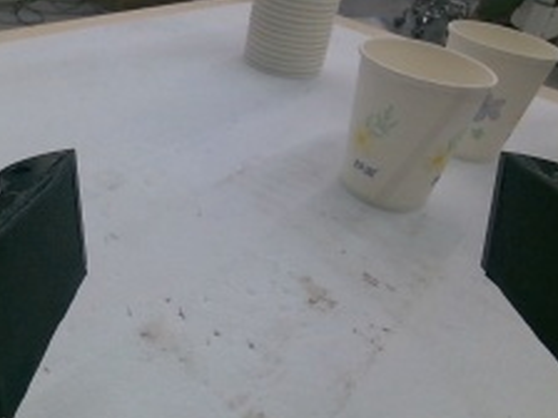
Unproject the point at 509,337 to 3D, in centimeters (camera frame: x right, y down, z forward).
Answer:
(10.0, 5.6, 24.8)

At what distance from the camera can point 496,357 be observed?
0.776 feet

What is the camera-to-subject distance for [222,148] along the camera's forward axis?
33.4 centimetres

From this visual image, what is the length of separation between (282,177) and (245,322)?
119 millimetres

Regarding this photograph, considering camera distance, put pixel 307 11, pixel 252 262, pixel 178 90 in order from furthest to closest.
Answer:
pixel 307 11 > pixel 178 90 > pixel 252 262

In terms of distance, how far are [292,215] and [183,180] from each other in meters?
0.06

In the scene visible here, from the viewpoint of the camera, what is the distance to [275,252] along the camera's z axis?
0.26 metres

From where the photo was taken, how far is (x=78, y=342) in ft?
0.65

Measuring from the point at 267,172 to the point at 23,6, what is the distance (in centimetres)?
247.7

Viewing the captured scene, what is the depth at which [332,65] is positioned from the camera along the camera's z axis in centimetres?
50.5

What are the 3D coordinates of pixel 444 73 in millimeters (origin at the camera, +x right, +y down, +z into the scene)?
(95, -79, 315)

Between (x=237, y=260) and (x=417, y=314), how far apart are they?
3.28 inches

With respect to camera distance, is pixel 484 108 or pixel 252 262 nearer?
pixel 252 262

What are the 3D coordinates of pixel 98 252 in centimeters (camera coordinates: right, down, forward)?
(-8.0, 1.9, 23.6)

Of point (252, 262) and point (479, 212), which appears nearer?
point (252, 262)

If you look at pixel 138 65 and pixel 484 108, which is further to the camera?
pixel 138 65

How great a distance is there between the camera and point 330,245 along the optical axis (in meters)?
0.28

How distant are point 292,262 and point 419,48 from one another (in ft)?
0.50

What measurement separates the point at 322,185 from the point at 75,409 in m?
0.19

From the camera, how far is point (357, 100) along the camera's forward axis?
296 millimetres

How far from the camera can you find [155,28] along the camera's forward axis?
1.645 feet

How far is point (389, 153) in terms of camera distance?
29.2 cm

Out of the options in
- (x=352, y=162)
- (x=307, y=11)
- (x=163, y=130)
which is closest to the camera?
(x=352, y=162)
